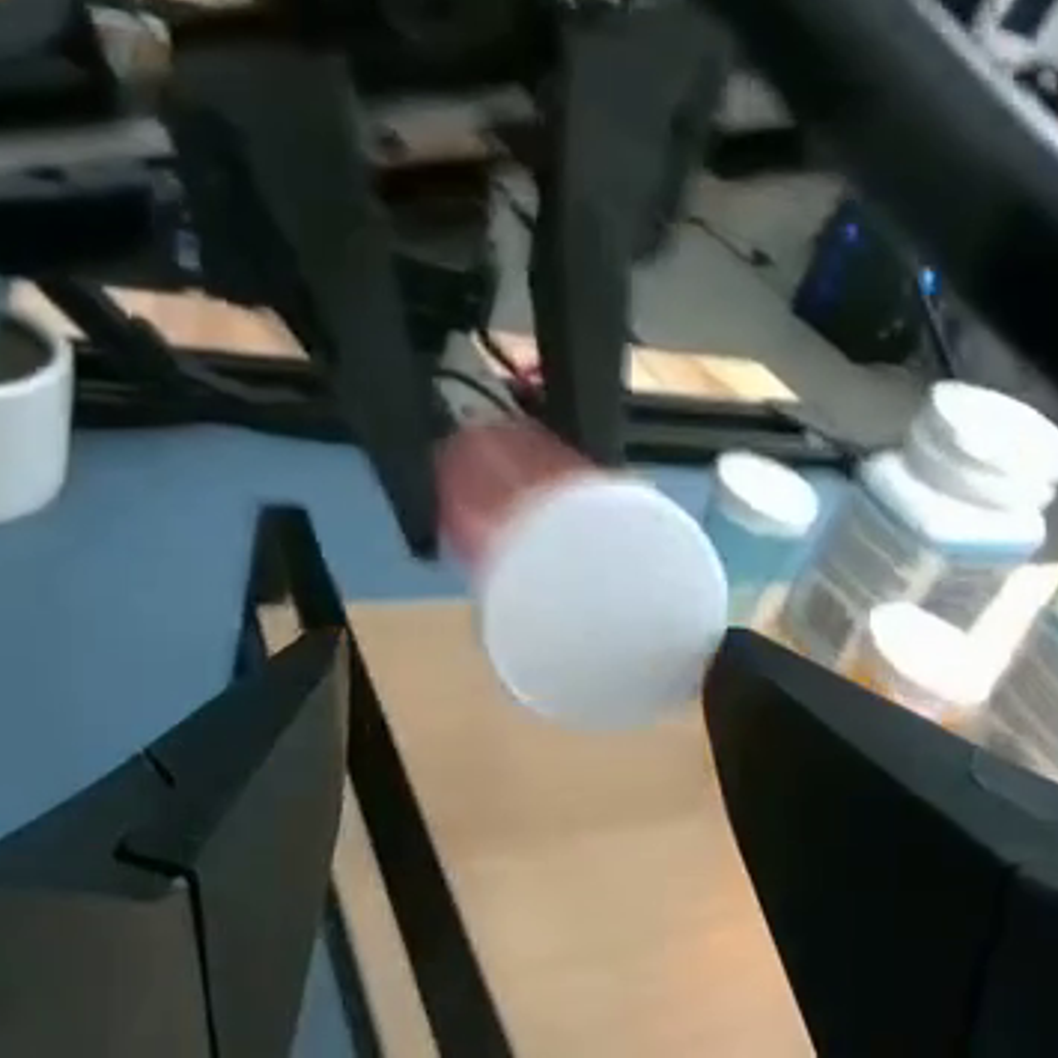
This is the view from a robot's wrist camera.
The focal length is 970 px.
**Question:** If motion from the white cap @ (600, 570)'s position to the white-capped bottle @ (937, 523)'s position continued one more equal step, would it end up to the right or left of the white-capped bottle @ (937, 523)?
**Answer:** right

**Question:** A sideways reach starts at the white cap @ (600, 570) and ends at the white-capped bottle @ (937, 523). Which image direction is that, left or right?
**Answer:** right

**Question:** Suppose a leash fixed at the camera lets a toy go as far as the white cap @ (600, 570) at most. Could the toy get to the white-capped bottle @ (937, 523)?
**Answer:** no

